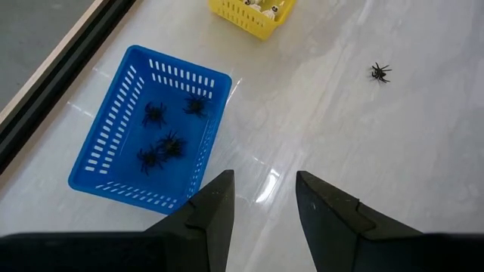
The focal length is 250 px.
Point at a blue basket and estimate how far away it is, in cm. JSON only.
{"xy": [113, 120], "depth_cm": 25.5}
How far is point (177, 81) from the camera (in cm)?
28.8
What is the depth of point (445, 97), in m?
0.376
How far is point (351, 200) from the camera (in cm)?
7.5
